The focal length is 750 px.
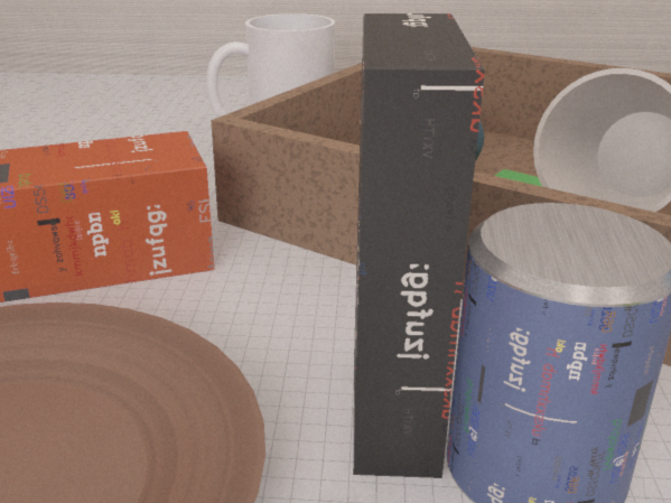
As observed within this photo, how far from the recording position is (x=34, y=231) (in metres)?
0.42

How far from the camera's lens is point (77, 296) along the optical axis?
0.45 meters

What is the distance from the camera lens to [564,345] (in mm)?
250

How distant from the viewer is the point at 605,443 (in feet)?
0.89

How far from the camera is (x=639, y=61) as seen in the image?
870 mm

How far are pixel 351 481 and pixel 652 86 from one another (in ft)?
0.92

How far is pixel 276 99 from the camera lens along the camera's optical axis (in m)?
0.55

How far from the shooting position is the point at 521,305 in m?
0.25

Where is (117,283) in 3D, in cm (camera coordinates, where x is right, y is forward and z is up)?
(-13.4, 45.7, -2.0)

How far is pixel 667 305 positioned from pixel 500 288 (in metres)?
0.05

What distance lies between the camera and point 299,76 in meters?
0.62

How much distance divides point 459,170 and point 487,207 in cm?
16.6

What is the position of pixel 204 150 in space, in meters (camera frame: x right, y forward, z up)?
(-0.117, 0.670, 0.090)

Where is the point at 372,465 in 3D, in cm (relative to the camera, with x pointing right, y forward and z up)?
(1.5, 31.5, -9.0)

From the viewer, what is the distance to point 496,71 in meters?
0.68
